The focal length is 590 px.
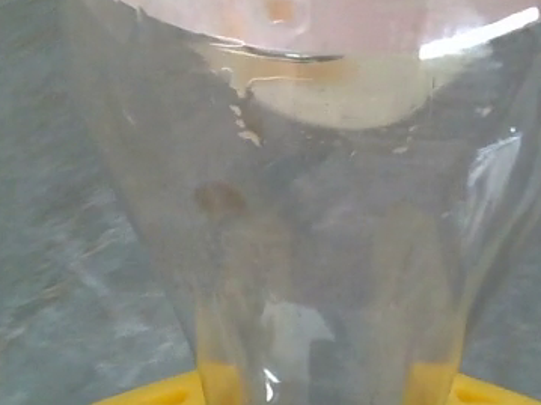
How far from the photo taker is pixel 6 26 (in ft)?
1.17

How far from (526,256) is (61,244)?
0.982 feet

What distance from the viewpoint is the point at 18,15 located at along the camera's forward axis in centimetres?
36.3

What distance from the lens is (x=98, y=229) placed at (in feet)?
1.05

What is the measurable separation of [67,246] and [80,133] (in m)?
0.07

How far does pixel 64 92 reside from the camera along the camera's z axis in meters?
0.35

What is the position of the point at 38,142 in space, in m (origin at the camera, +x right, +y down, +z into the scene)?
(-0.126, -0.033, 0.330)

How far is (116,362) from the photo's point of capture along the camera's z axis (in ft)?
0.96

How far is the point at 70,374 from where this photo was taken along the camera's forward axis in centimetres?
28.4

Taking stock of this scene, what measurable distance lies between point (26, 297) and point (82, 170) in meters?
0.07

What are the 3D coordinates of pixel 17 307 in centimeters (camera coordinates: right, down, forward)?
(-11.9, 5.0, 29.0)

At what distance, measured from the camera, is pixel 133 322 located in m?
0.30

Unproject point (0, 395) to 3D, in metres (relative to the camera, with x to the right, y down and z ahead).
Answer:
(-0.119, 0.085, 0.272)

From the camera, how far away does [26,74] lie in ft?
1.14

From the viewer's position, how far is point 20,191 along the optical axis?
315 mm

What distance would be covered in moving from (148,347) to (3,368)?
0.06 m
